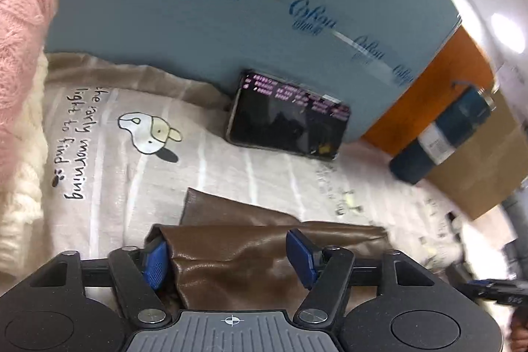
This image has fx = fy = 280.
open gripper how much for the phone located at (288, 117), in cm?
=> Approximately 7 centimetres.
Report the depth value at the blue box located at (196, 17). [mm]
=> It's about 206 millimetres away.
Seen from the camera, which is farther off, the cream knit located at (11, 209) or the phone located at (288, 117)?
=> The phone is further.
